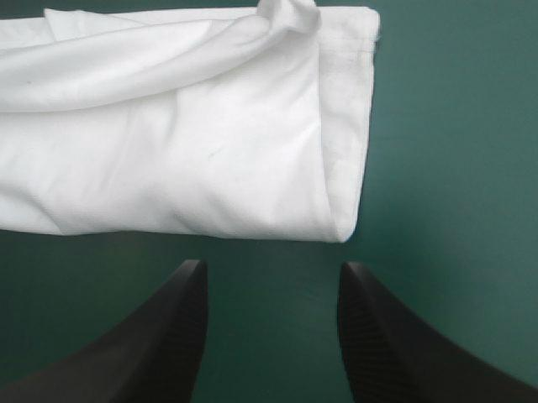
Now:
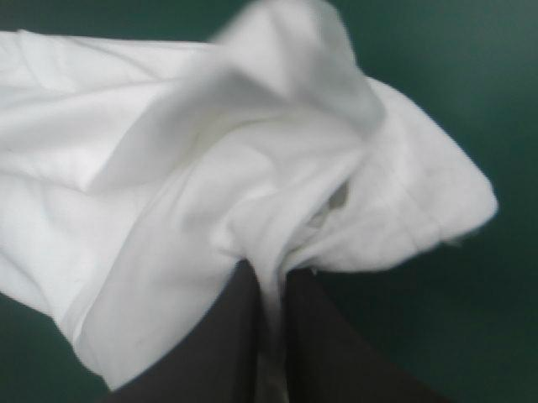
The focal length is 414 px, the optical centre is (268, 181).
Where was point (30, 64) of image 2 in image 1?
[54, 29]
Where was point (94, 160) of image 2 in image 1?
[109, 78]
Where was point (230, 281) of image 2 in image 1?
on the gripper
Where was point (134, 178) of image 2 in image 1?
[139, 84]
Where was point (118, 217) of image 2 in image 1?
[126, 114]
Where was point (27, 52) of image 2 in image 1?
[51, 22]
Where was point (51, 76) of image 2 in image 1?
[72, 34]
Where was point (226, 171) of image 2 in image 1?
[208, 61]
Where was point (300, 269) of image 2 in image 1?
on the gripper
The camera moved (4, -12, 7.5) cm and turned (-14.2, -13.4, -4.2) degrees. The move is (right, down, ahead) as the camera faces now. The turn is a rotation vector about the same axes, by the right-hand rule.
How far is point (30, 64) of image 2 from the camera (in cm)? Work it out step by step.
Match in image 1: (54, 29)
Lens distortion: small
Without the rotation = (54, 29) rotated by (14.2, 13.4, 4.2) degrees = (162, -94)
Disparity in y = -94 − 64 = -158 px
Pixels from centre = -94 − 181 = -275 px
Depth = (focal length × move down − pixels from centre × move ahead) ÷ disparity = (414 × (-12) − (-275) × 7.5) ÷ (-158) = (-4968 − (-2062.5)) ÷ (-158) = -2905.5 ÷ (-158) = 18.4 cm
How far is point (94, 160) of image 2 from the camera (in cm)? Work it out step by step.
Match in image 1: (109, 78)
Lens distortion: small
Without the rotation = (109, 78) rotated by (14.2, 13.4, 4.2) degrees = (215, -39)
Disparity in y = -39 − 160 = -199 px
Pixels from centre = -39 − 181 = -220 px
Depth = (focal length × move down − pixels from centre × move ahead) ÷ disparity = (414 × (-12) − (-220) × 7.5) ÷ (-199) = (-4968 − (-1650)) ÷ (-199) = -3318 ÷ (-199) = 16.7 cm
